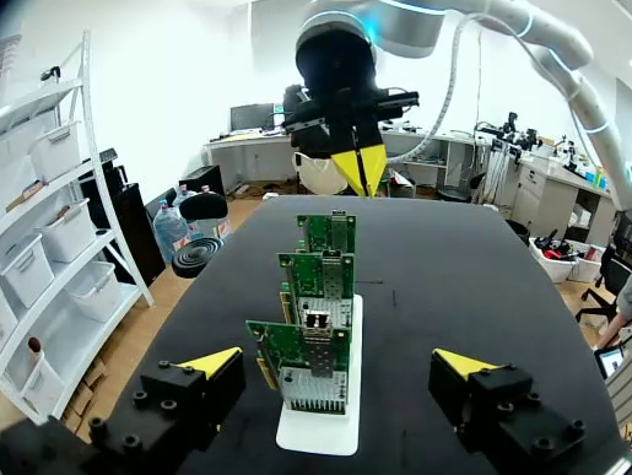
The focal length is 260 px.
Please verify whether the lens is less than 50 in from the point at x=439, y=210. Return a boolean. true
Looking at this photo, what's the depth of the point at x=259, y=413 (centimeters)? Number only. 22.5
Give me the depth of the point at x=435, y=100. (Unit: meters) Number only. 2.370
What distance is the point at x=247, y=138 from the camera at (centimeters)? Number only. 255.0
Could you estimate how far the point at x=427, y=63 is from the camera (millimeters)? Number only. 2192
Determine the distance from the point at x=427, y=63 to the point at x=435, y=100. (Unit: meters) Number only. 0.454
